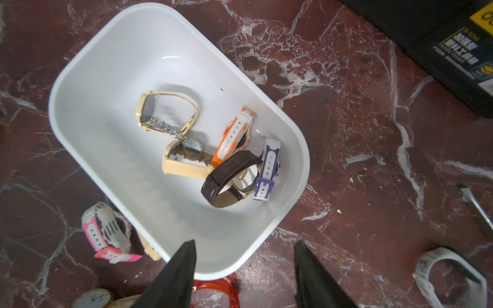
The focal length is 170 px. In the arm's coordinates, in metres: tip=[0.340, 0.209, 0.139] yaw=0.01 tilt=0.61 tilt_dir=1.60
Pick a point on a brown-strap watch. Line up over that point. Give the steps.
Brown-strap watch: at (227, 179)
Spot straight below the gripper: (243, 210)
Offset right in the image ≈ -0.016 m
Offset up in the image ≈ 0.036 m
Image right, in the arm's axes = (cos(yaw), sin(yaw)) = (cos(0.01), sin(0.01)) = (1.000, 0.010)
Image up, in the arm's axes = (-sin(yaw), cos(yaw)) = (-0.010, 1.000)
Move = offset right × image right + offset up × image up = -0.016 × (1.000, 0.010) + 0.036 × (-0.010, 1.000) = (-0.016, 0.036) m
New position = tip + move = (0.340, 0.209) + (-0.016, 0.036) = (0.324, 0.245) m
Distance to move = √((-0.016)² + 0.036²) = 0.039 m
Lined up already (within 0.02 m)? 0.039 ≥ 0.02, so no
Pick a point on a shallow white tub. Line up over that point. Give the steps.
Shallow white tub: at (80, 69)
Spot straight below the gripper: (243, 210)
Offset right in the image ≈ -0.170 m
Offset up in the image ≈ 0.138 m
Image right, in the arm's axes = (cos(yaw), sin(yaw)) = (cos(0.01), sin(0.01)) = (1.000, 0.010)
Image up, in the arm's axes = (-sin(yaw), cos(yaw)) = (-0.010, 1.000)
Move = offset right × image right + offset up × image up = -0.170 × (1.000, 0.010) + 0.138 × (-0.010, 1.000) = (-0.171, 0.136) m
New position = tip + move = (0.340, 0.209) + (-0.171, 0.136) = (0.169, 0.345) m
Distance to move = √((-0.171)² + 0.136²) = 0.218 m
Lined up already (within 0.02 m)? 0.218 ≥ 0.02, so no
